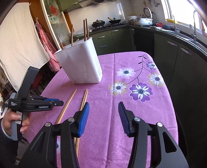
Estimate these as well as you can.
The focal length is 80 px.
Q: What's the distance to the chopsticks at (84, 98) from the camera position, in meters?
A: 0.256
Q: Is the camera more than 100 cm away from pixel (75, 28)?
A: yes
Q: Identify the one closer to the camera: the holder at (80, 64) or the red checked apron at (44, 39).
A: holder
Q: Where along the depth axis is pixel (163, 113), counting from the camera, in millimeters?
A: 149
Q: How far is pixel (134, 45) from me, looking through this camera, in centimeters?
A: 146.5
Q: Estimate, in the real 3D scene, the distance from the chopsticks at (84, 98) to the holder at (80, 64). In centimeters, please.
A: 11.1
